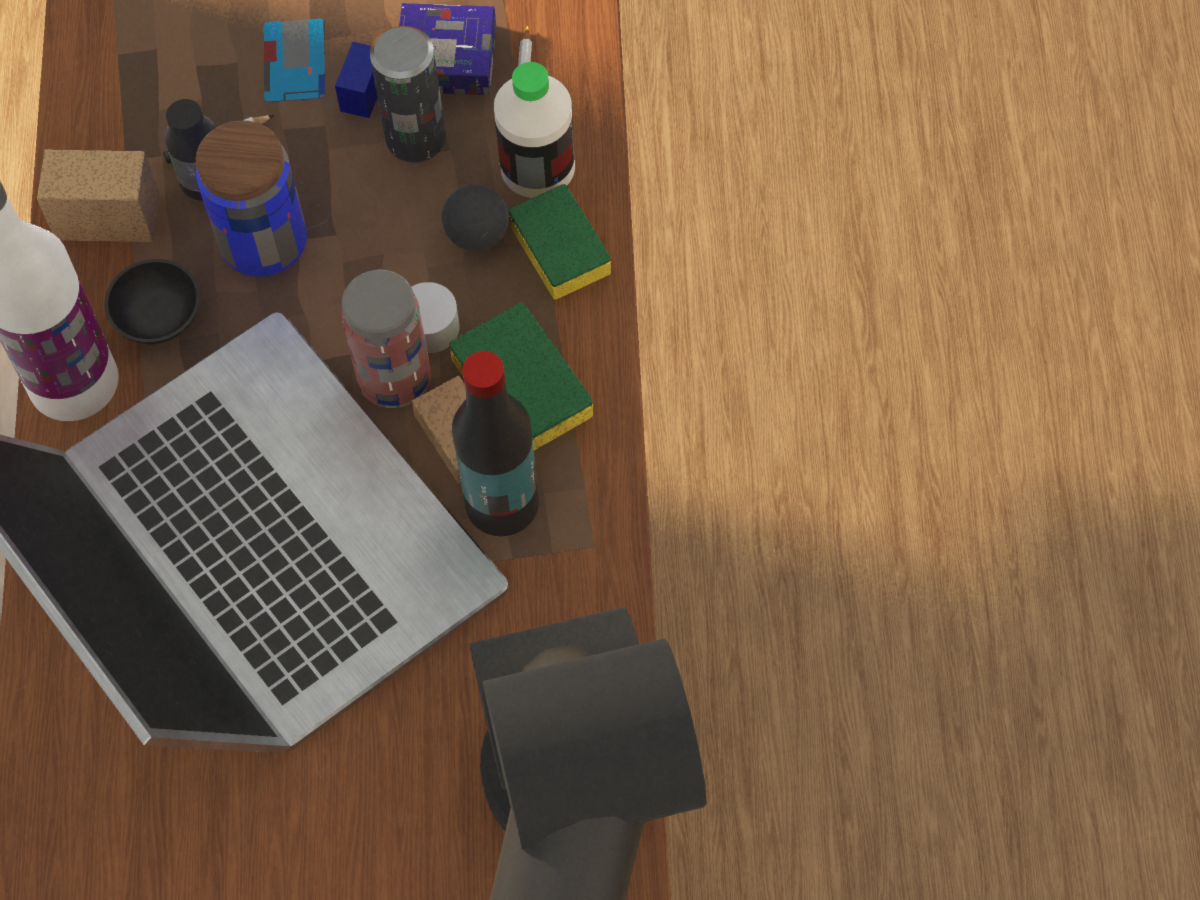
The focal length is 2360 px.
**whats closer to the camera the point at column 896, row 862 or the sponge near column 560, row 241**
The sponge near column 560, row 241

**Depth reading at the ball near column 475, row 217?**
1.97 m

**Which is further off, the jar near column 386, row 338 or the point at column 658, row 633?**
The point at column 658, row 633

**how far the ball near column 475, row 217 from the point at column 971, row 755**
1.04 m

